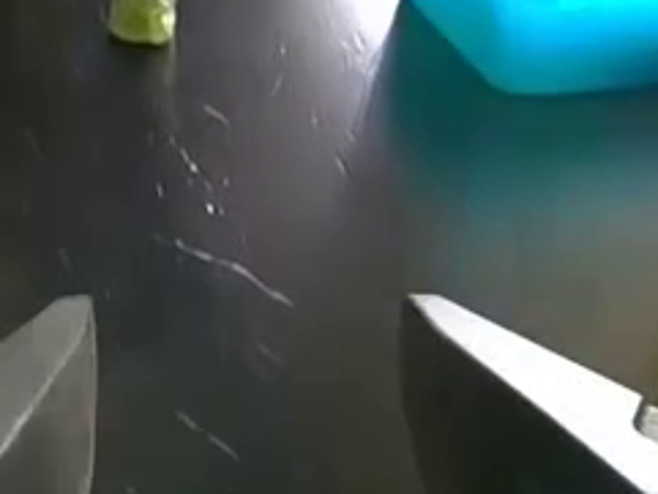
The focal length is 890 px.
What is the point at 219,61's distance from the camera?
1.249 feet

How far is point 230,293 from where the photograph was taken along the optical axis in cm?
27.9

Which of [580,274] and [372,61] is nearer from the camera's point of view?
[580,274]

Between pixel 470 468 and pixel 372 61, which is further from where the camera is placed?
pixel 372 61

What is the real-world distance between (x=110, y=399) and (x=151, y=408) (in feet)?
0.038

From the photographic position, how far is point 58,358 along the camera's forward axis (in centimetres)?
8.2

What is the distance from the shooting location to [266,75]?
37.8cm

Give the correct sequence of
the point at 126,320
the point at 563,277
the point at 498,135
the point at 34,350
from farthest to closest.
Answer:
the point at 498,135
the point at 563,277
the point at 126,320
the point at 34,350

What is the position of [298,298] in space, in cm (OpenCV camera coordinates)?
(-1.0, 1.6, 28.3)

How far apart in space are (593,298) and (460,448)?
22.6 cm

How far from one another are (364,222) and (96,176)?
0.096 m

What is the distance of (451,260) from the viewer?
30.9 centimetres

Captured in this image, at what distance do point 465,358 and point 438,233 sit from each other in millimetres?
230

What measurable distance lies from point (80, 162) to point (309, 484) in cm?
14.7

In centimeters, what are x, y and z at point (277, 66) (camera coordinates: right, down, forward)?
(-2.3, -7.8, 38.3)

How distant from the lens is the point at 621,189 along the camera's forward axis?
354 mm

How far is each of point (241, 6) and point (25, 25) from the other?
0.104 metres

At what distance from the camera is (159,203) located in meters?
0.304

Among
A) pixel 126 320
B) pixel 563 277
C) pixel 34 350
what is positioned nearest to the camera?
pixel 34 350

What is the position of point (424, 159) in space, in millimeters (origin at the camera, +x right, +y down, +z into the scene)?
(35, -34, 350)

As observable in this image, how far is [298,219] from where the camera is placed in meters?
0.311

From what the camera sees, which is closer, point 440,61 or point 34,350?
point 34,350

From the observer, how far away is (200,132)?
1.116 feet
